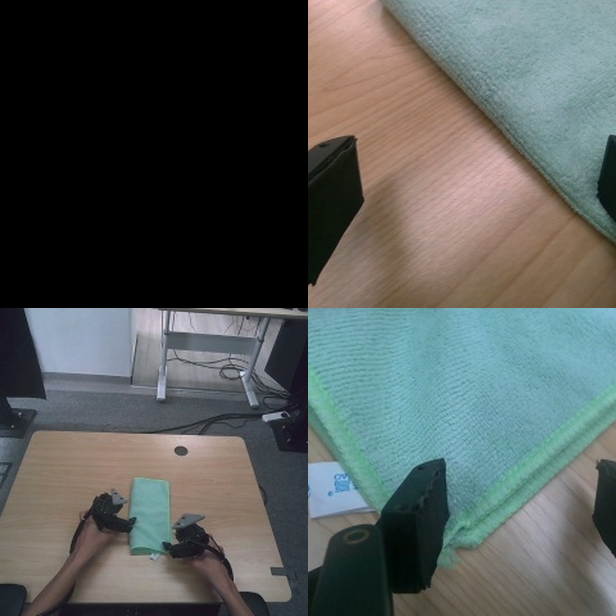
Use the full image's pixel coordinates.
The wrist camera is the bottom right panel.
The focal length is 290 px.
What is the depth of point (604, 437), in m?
0.12
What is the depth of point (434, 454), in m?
0.10
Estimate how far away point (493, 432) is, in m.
0.11
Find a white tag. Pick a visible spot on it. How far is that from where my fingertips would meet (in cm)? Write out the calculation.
Where the fingertips would meet: at (520, 481), depth ≈ 11.2 cm
White tag: at (329, 489), depth ≈ 11.0 cm
Ahead = object depth - fingertip depth = 11.0 - 11.2 = -0.2 cm
Right of the fingertips ≈ -7.3 cm
Down from the fingertips ≈ 0.3 cm
Distance = √(ahead² + right² + down²) = √((-0.2)² + (-7.3)² + 0.3²) = 7.3 cm
